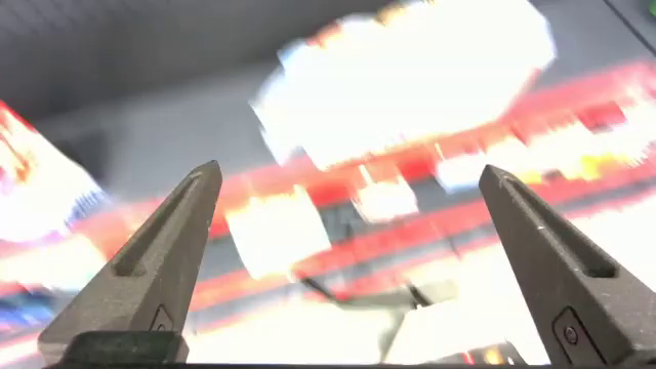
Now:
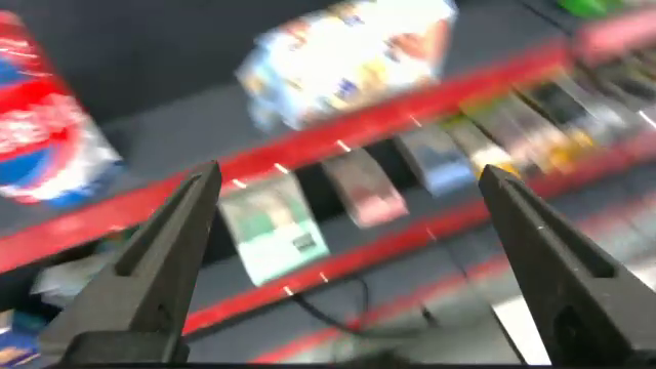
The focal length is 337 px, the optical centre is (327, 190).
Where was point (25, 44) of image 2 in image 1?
out of view
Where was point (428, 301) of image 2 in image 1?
[420, 281]
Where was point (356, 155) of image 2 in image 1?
hidden
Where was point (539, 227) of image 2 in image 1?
on the gripper
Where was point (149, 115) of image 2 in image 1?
[136, 114]
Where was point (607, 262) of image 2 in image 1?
on the gripper
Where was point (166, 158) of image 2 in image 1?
[158, 182]
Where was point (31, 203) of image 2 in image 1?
out of view
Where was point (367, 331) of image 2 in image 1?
[357, 304]
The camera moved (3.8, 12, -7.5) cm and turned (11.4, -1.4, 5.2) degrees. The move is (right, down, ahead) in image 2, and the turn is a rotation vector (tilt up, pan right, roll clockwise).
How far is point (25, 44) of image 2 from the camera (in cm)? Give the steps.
Same point in image 1: out of view, so can't triangulate
Estimated depth ≈ 30.4 cm
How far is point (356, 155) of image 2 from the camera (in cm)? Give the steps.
Same point in image 1: hidden, so can't triangulate
Estimated depth ≈ 85.5 cm
